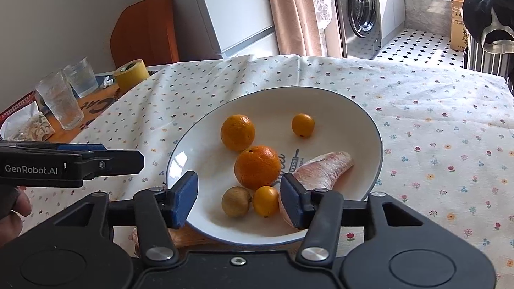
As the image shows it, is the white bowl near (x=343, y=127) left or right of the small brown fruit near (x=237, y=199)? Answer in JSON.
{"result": "right"}
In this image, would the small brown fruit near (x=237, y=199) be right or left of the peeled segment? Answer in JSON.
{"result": "left"}
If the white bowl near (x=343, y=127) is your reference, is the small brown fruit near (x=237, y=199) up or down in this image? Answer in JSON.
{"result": "down"}
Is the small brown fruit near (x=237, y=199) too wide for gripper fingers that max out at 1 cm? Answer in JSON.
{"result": true}
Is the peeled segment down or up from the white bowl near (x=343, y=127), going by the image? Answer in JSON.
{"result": "down"}
